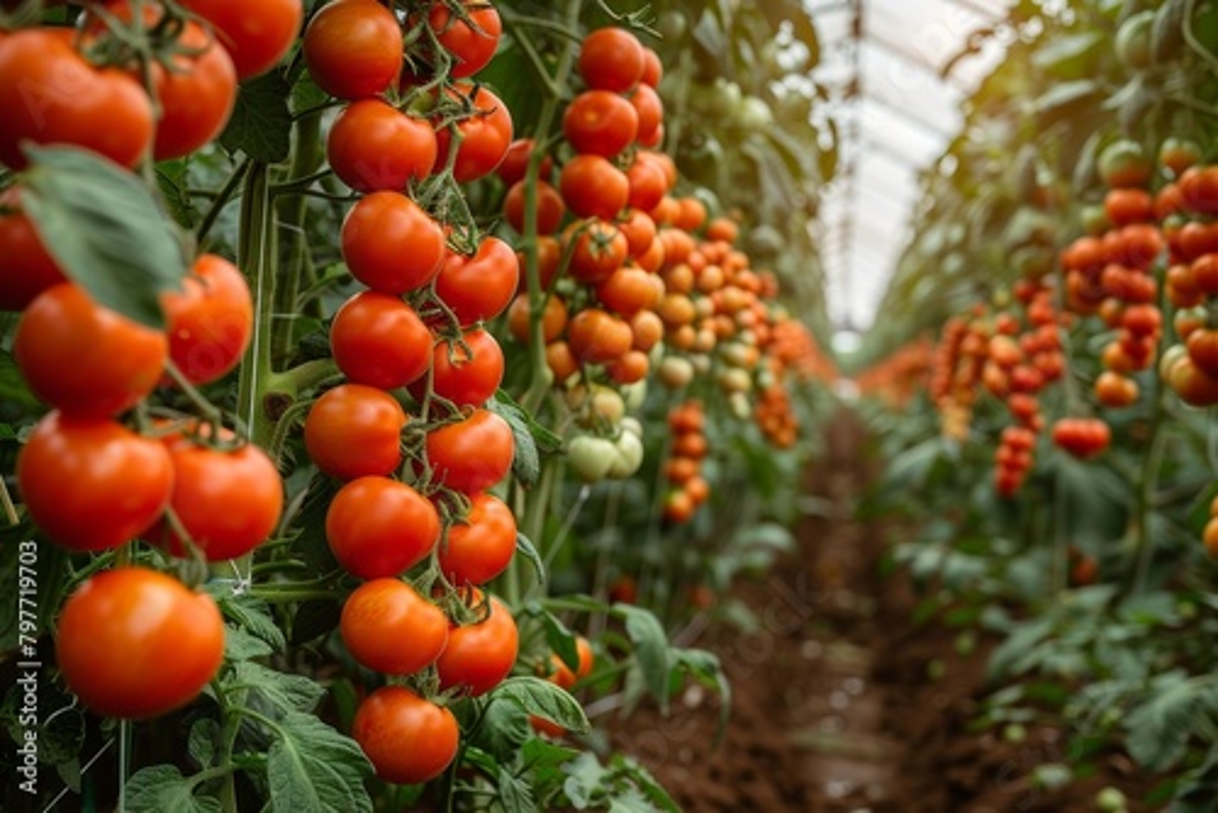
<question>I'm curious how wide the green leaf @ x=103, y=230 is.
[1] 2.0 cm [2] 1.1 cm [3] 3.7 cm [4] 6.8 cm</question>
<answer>[3] 3.7 cm</answer>
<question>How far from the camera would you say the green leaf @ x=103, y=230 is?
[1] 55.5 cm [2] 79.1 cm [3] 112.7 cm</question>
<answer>[1] 55.5 cm</answer>
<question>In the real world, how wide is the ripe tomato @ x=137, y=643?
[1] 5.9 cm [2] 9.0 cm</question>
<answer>[1] 5.9 cm</answer>
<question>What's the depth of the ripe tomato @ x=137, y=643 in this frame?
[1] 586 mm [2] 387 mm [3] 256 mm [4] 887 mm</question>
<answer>[1] 586 mm</answer>
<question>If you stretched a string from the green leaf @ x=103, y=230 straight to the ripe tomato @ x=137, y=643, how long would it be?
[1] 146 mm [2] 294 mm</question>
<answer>[1] 146 mm</answer>
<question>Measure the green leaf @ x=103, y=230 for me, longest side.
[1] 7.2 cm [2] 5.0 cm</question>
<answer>[1] 7.2 cm</answer>
